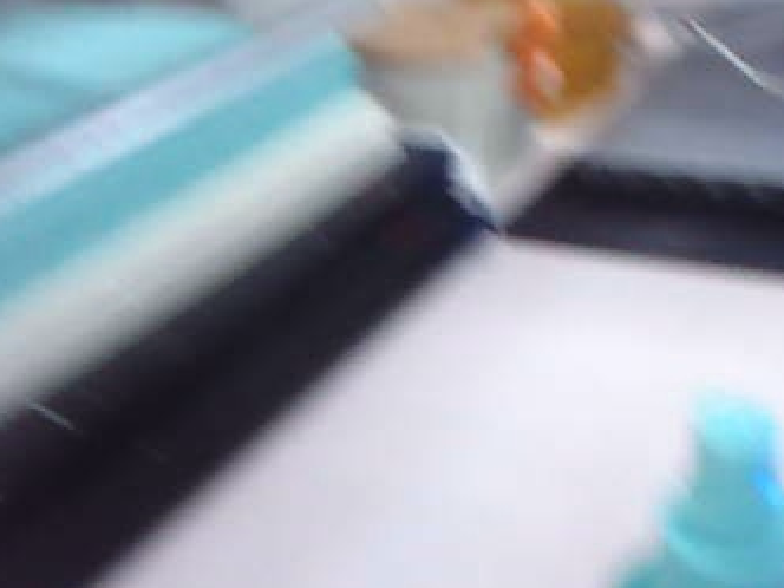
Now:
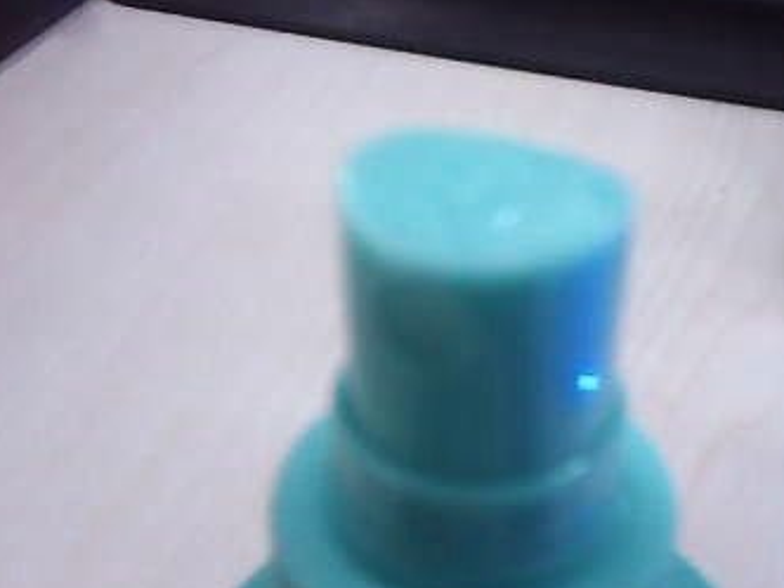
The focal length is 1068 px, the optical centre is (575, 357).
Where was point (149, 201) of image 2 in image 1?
[538, 374]
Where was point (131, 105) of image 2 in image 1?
[523, 312]
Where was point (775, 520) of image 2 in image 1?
out of view
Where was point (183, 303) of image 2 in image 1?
[561, 436]
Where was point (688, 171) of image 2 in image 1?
out of view
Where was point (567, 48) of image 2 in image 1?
out of view
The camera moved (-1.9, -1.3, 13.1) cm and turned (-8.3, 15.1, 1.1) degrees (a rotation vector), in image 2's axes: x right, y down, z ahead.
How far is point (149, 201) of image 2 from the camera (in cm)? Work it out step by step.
Match in image 1: (538, 374)
Lens distortion: small
Without the rotation = (538, 374) rotated by (8.3, -15.1, -1.1) degrees = (244, 218)
Shift in x = 244 - 149 = 95 px
Pixels from centre = 244 - 575 = -331 px
Depth = (focal length × move right - pixels from centre × move ahead) / shift = (1068 × (-1.9) - (-331) × 13.1) / 95 = (-2029.2 - (-4336.1)) / 95 = 2306.9 / 95 = 24.3 cm
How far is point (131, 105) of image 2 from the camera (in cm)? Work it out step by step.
Match in image 1: (523, 312)
Lens distortion: small
Without the rotation = (523, 312) rotated by (8.3, -15.1, -1.1) degrees = (224, 152)
Shift in x = 224 - 131 = 93 px
Pixels from centre = 224 - 575 = -351 px
Depth = (focal length × move right - pixels from centre × move ahead) / shift = (1068 × (-1.9) - (-351) × 13.1) / 93 = (-2029.2 - (-4598.1)) / 93 = 2568.9 / 93 = 27.6 cm
